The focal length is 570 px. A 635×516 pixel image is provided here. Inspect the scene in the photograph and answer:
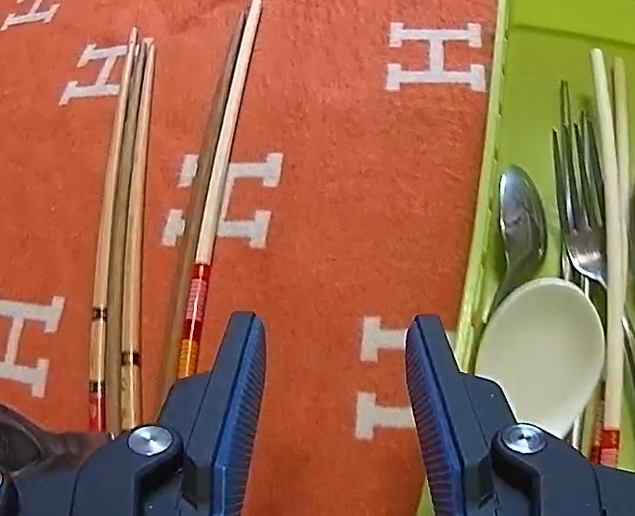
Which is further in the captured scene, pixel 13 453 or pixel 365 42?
pixel 365 42

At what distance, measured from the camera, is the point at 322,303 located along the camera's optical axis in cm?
21.6

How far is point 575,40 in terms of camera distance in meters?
0.243

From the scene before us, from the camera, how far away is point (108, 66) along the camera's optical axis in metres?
0.287

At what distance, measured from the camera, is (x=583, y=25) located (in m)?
0.238

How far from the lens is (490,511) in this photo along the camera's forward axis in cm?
7.3

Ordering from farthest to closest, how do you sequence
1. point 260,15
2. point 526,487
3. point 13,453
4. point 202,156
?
point 260,15 → point 202,156 → point 13,453 → point 526,487

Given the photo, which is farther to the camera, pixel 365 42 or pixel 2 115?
pixel 2 115

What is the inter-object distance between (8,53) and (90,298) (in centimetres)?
19.3

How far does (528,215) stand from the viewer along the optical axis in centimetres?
20.4

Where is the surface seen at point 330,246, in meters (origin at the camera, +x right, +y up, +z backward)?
(0.005, 0.004, -0.225)

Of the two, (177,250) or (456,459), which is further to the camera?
(177,250)

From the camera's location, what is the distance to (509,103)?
23.5 cm

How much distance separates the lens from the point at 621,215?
0.190 metres

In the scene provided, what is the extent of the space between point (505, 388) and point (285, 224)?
10.9 cm

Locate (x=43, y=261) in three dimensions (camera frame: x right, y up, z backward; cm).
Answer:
(-12.6, -0.4, -24.3)

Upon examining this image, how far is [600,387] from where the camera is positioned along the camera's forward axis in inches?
6.97

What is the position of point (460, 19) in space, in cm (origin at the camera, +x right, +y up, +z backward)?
(7.2, 11.8, -26.2)

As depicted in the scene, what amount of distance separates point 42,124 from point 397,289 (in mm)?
207

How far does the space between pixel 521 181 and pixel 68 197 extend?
20.3 centimetres

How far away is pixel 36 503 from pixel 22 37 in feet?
1.088

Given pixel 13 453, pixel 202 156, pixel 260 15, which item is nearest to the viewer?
pixel 13 453

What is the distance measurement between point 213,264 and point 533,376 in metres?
0.129
